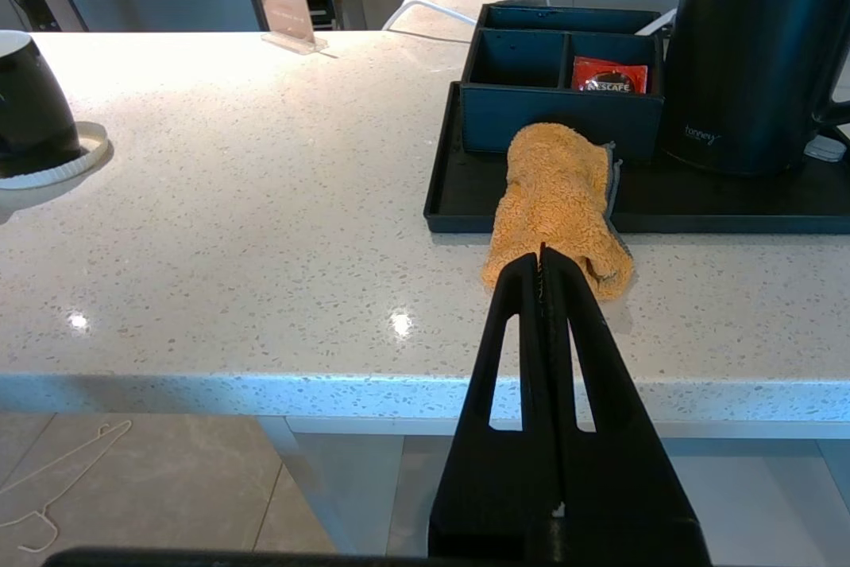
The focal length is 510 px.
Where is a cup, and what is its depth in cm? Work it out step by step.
Pixel: (23, 99)
Edge pixels: (34, 44), (34, 170)
Size in pixels = 170 - 44 = 126 px
True size ~ 9.8 cm
Distance from the camera = focal length * true size / size in pixels = 510 * 9.8 / 126 = 39.7 cm
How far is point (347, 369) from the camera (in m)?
0.28
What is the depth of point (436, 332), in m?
0.29
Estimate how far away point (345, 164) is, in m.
0.42
